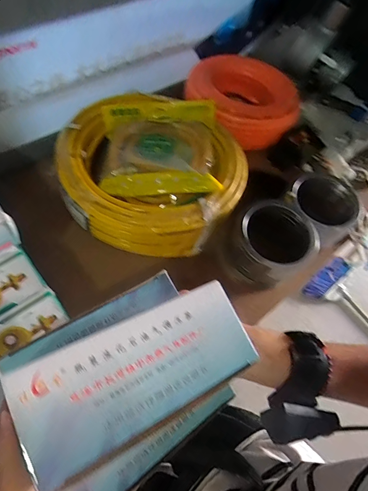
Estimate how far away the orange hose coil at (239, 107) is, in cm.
81.3
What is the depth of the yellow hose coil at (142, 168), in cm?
67.3
